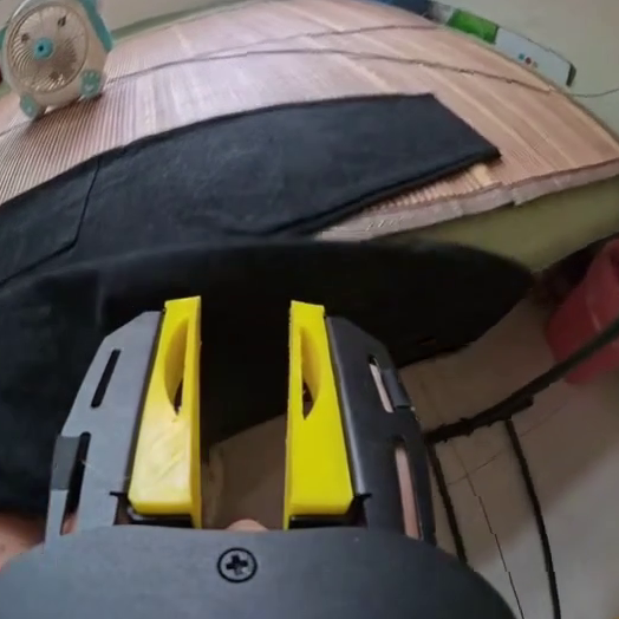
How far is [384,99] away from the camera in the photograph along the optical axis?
0.472m

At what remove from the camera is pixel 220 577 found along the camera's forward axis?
0.133 ft

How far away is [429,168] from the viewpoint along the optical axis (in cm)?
38.2

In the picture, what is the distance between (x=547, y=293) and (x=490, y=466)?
0.582 metres

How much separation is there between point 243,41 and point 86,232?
71.6cm

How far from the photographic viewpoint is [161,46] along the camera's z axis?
0.783 metres

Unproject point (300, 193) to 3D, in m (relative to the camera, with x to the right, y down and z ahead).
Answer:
(-0.007, -0.127, 0.353)

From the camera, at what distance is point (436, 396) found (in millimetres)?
775

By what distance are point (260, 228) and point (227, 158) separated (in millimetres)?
138

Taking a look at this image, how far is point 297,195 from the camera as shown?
0.351m

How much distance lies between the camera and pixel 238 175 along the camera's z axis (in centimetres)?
37.1

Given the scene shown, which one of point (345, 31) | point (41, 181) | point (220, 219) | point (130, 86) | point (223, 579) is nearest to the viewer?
point (223, 579)

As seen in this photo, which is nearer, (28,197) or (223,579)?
(223,579)

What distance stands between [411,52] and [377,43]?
95 millimetres

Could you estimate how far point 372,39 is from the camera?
26.43 inches

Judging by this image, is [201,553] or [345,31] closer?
[201,553]

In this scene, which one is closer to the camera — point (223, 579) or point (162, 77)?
point (223, 579)

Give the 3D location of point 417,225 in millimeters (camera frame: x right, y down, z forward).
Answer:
(119, -90, 348)

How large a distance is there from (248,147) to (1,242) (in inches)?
15.11

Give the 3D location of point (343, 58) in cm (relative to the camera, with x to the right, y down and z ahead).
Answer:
(9.1, -52.2, 58.7)

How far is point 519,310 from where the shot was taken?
91.8cm

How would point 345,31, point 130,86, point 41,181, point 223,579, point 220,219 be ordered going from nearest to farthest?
point 223,579
point 220,219
point 41,181
point 130,86
point 345,31

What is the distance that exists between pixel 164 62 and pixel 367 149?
675 millimetres
